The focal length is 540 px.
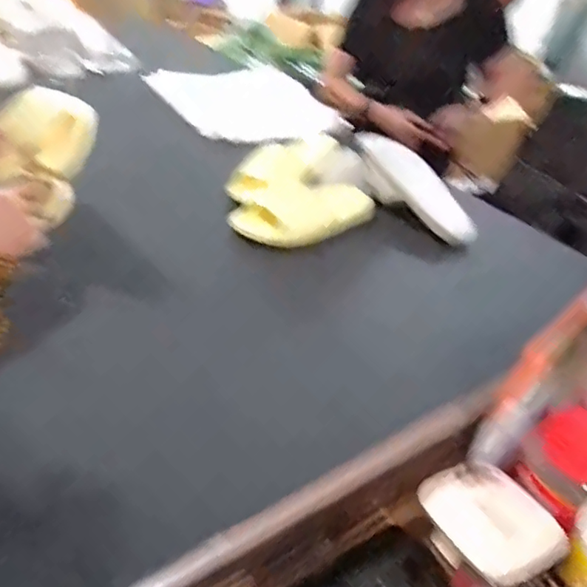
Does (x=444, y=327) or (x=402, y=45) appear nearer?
(x=444, y=327)

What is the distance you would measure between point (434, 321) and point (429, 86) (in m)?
0.911

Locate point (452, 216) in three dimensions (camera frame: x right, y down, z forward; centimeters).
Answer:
(26.5, -12.8, 90.6)

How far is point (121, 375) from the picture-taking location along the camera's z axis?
0.710 m

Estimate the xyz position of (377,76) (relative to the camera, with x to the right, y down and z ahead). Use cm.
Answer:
(22.7, -58.7, 146.8)

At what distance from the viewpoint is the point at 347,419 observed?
78.9 centimetres

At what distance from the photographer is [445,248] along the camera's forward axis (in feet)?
2.909

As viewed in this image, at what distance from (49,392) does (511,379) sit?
53.9cm

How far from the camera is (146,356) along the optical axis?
72.4 centimetres

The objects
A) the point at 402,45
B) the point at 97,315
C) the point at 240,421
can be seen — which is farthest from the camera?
the point at 402,45

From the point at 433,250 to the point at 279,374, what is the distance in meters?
0.325

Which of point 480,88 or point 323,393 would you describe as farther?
point 480,88

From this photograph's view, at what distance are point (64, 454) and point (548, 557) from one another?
554 mm

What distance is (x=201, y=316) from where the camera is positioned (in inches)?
29.30

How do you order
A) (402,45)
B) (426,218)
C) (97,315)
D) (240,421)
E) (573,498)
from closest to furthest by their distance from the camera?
(573,498), (97,315), (240,421), (426,218), (402,45)

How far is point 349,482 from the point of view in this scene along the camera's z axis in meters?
0.501

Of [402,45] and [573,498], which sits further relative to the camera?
[402,45]

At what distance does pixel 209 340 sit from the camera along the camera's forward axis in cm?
75.7

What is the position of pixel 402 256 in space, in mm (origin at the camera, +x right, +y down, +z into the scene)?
(175, -60, 869)

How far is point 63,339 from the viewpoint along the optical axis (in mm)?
657

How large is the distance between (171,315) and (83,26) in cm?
113.9

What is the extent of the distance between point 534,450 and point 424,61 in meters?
1.164

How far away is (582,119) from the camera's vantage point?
1.300 metres
